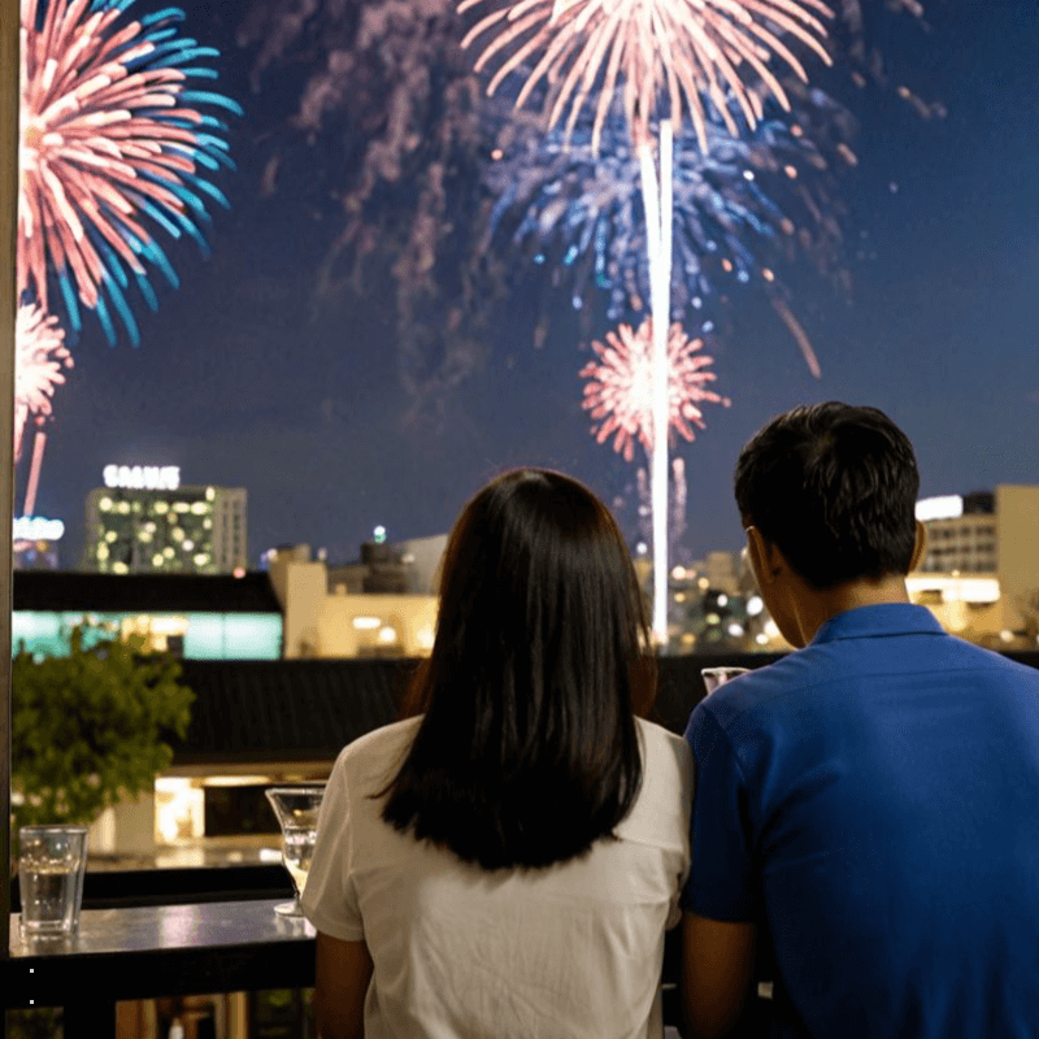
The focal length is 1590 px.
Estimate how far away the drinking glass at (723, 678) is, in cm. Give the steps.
Opposite edges: (706, 693), (748, 669)
True span ≈ 5.0 cm
Apparent span = √((748 − 706)² + (693 − 669)²) = 48 px
Depth = focal length × true span ÷ apparent span = 1590 × 5.0 ÷ 48 = 165.6 cm
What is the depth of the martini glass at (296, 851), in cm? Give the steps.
Opposite edges: (295, 786), (295, 917)
True span ≈ 13.5 cm
Apparent span = 917 − 786 = 131 px
Depth = focal length × true span ÷ apparent span = 1590 × 13.5 ÷ 131 = 163.9 cm
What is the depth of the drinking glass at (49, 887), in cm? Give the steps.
Opposite edges: (52, 825), (52, 935)
True span ≈ 10.8 cm
Apparent span = 935 − 825 = 110 px
Depth = focal length × true span ÷ apparent span = 1590 × 10.8 ÷ 110 = 156.1 cm
